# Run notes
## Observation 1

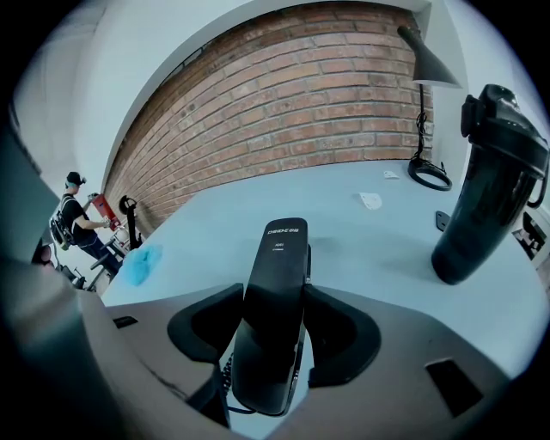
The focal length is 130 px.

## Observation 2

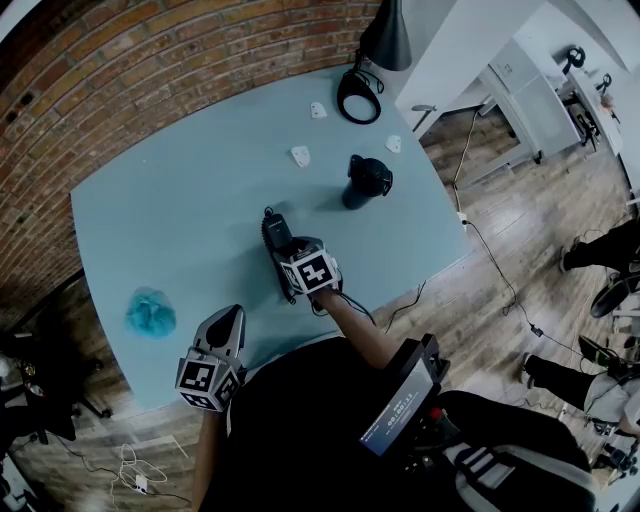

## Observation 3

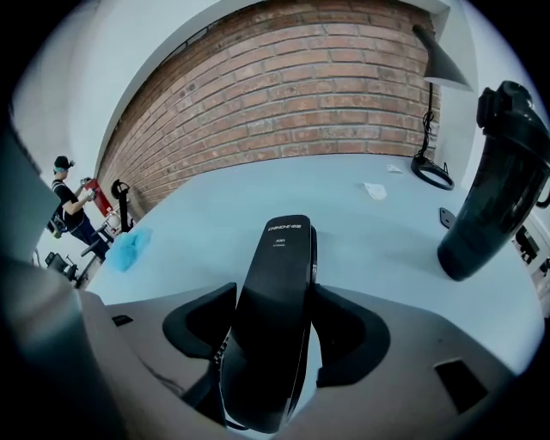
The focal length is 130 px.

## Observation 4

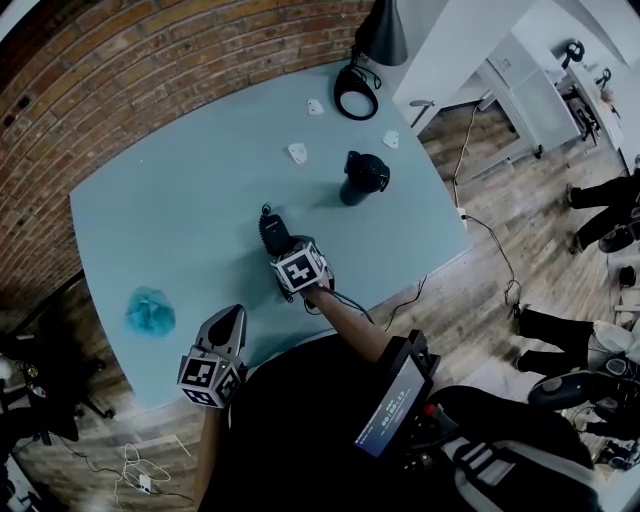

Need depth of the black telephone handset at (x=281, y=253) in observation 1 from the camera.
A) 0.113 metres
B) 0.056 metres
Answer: A)
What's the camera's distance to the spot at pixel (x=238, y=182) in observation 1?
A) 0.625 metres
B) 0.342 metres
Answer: A)
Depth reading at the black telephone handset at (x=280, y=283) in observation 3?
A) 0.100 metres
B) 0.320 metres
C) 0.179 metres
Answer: A)
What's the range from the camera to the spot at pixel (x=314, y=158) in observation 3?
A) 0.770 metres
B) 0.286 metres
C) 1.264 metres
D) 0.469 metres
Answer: D)
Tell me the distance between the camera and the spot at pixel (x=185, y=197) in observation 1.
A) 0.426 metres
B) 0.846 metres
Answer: B)
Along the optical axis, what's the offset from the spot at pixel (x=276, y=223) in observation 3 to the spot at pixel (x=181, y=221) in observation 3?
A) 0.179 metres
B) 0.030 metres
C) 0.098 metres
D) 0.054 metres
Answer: A)
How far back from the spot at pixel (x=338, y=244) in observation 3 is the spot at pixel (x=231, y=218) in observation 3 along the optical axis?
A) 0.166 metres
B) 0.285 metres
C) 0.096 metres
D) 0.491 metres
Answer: C)
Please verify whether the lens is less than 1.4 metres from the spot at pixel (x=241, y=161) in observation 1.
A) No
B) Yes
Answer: B)
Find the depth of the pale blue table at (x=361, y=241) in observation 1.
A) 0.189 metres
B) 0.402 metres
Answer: A)
